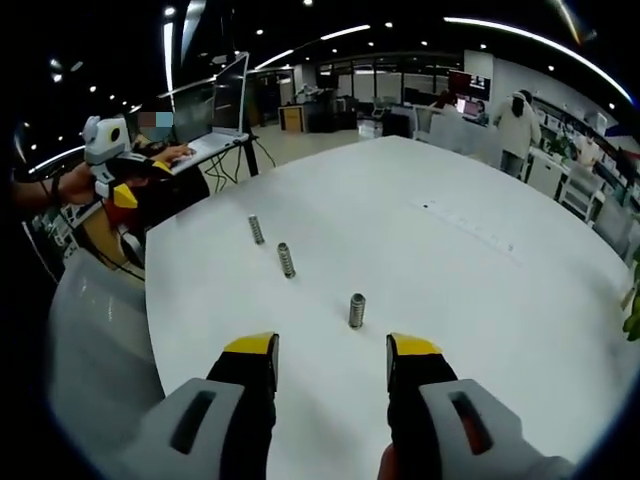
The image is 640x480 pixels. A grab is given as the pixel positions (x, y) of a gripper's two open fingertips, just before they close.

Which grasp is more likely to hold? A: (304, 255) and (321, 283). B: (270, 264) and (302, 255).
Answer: B

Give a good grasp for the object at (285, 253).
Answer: [[281, 272], [292, 253]]

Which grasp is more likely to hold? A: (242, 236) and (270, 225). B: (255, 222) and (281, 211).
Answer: A

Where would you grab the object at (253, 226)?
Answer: [[247, 227], [266, 235]]

